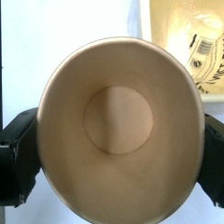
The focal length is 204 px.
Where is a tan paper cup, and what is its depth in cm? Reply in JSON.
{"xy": [119, 127], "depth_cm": 15.4}
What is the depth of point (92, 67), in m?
0.093
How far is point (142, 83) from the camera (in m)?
0.113
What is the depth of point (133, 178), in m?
0.108
